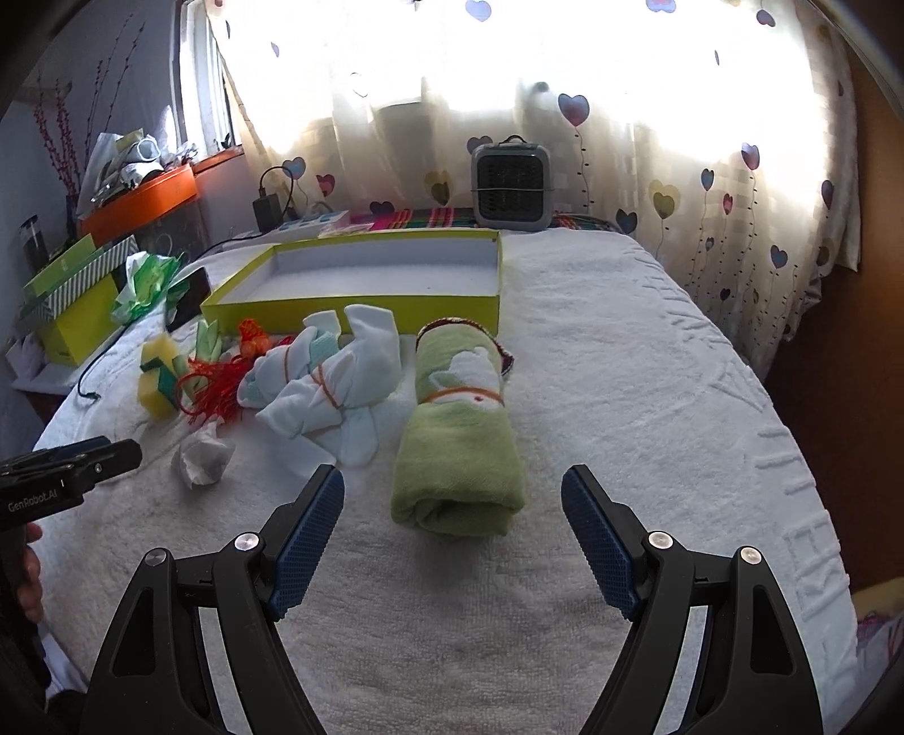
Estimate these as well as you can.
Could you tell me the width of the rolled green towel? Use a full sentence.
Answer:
The real-world width of the rolled green towel is close to 4.6 centimetres.
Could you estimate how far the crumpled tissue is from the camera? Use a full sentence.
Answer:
Measured from the camera, the crumpled tissue is 15.7 centimetres away.
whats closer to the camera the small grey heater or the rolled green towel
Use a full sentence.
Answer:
When the small grey heater and the rolled green towel are compared by distance to the camera, the closer is the rolled green towel.
